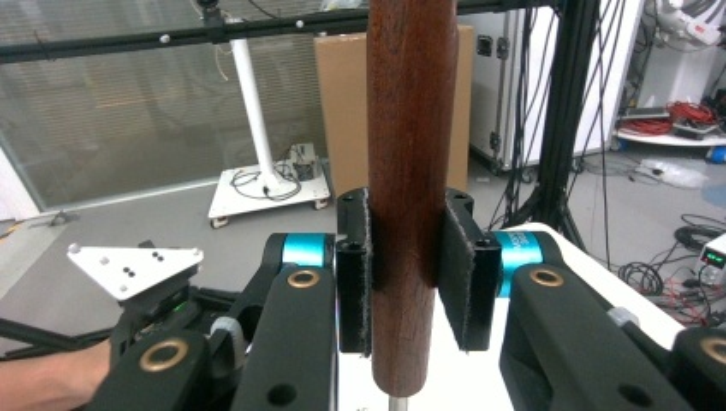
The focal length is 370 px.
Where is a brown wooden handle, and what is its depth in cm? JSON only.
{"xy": [411, 24], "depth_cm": 7.2}
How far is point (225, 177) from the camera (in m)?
2.584
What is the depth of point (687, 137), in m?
2.289
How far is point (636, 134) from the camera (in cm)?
242.7
